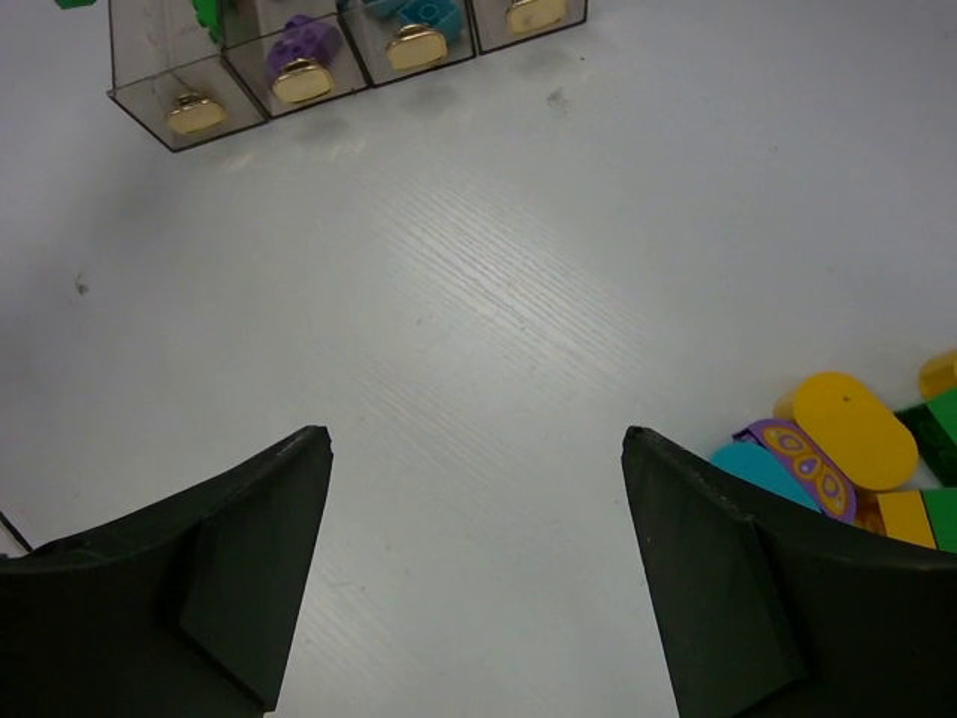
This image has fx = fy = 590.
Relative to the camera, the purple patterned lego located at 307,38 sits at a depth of 36.7 centimeters.
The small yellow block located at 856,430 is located 22.7 centimeters from the end effector's fingertips.
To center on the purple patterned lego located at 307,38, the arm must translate left.
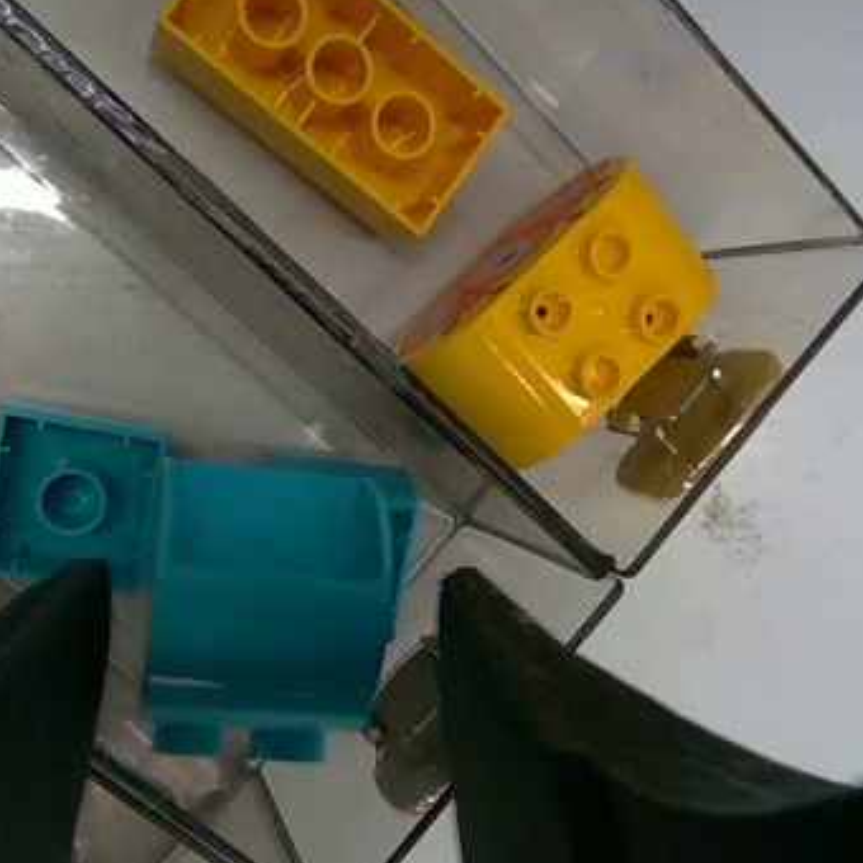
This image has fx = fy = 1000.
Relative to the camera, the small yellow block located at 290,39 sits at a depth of 17.9 centimeters.
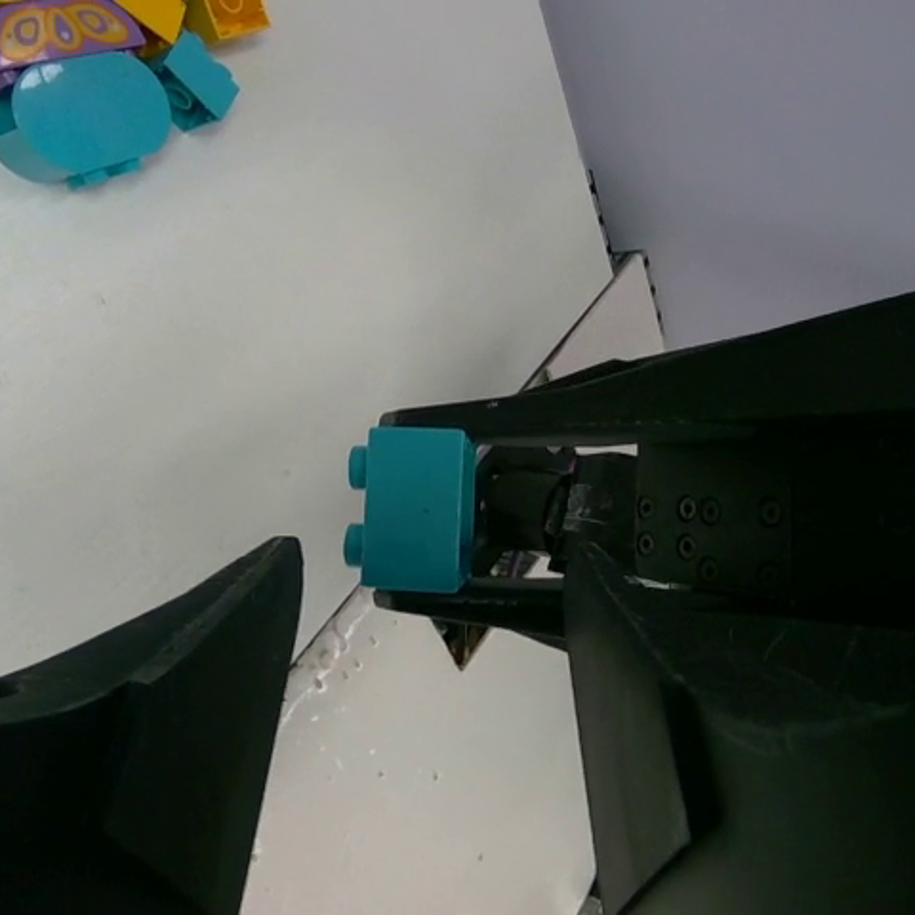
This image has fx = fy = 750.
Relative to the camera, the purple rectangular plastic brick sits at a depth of 25.8 centimeters.
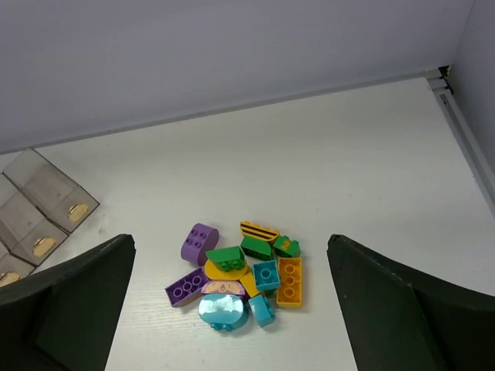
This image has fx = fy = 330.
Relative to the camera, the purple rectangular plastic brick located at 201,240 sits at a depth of 48.3 centimeters.
